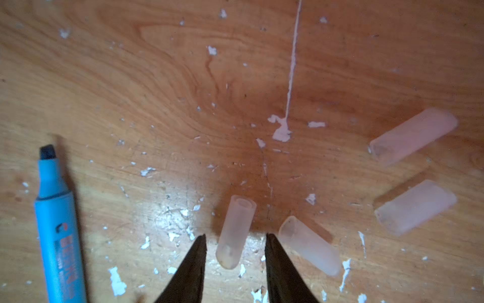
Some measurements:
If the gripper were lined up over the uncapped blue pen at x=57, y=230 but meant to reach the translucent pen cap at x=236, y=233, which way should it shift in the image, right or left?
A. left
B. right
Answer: B
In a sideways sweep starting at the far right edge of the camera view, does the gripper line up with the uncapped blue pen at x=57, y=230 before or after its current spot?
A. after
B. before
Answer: A
